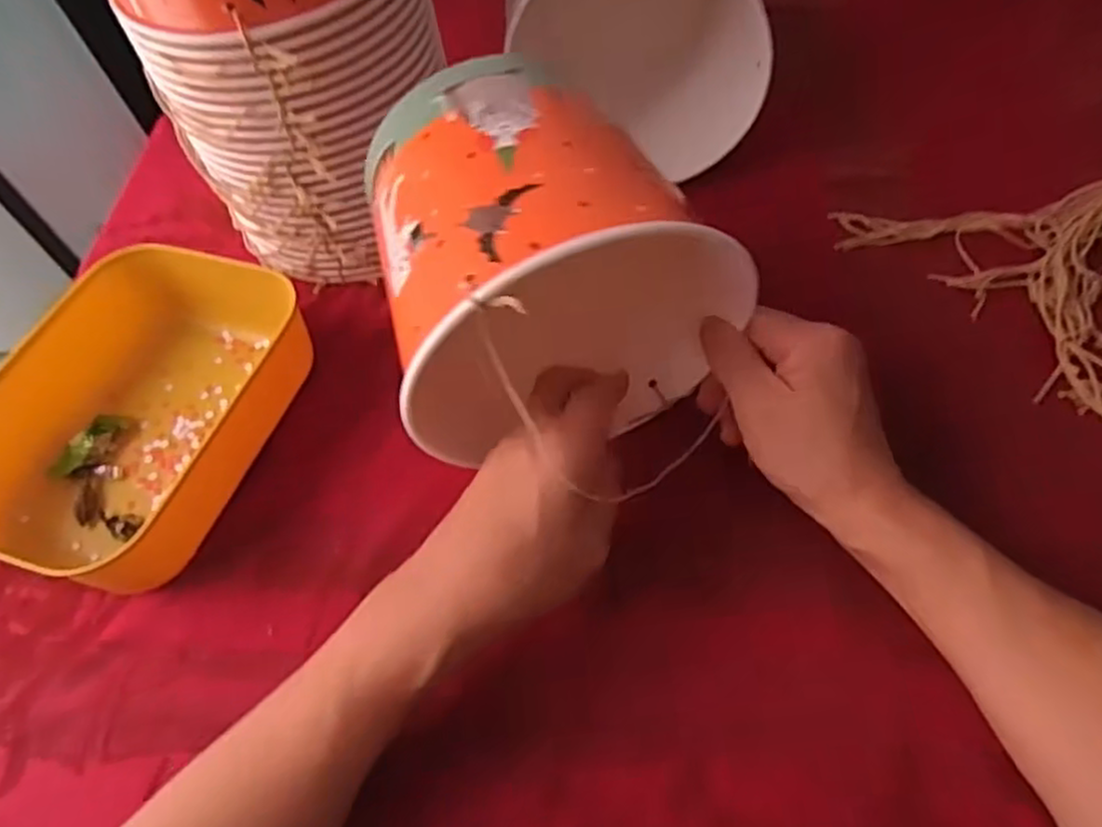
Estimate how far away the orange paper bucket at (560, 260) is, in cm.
36.4
